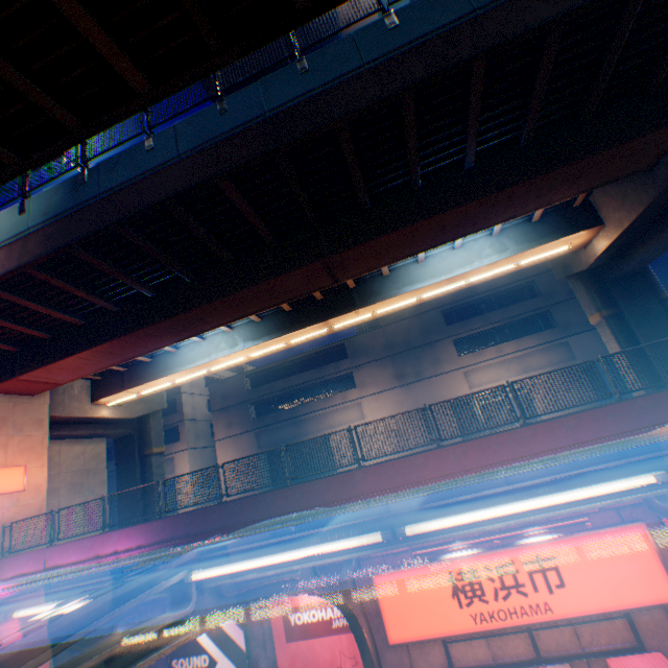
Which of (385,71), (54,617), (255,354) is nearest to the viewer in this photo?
(54,617)

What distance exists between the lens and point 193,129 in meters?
9.69

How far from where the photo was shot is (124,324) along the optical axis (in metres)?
13.1

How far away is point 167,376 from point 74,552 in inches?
337

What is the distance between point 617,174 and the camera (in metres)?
11.1

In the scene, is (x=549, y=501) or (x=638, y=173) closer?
(x=549, y=501)

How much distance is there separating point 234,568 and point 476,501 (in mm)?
2522

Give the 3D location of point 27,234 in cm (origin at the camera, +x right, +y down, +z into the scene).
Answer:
(-974, -317, 1062)

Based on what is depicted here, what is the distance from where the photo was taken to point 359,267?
1259cm

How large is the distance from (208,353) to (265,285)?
803cm

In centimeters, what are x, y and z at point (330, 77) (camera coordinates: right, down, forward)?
(-10, -671, 875)

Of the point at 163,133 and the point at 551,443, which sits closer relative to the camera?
the point at 551,443

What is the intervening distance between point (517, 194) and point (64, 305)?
16.7 metres

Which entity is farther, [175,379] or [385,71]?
[175,379]

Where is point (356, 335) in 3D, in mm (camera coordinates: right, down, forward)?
(2217, 155, 33000)

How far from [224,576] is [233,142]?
32.1 feet

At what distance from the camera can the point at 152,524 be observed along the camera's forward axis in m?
11.5

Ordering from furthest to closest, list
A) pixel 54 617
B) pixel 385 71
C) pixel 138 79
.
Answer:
pixel 385 71 → pixel 138 79 → pixel 54 617

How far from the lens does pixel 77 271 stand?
11.4m

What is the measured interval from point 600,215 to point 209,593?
18.5 metres

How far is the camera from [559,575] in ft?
26.2

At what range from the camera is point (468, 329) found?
3028 cm

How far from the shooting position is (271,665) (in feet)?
30.9
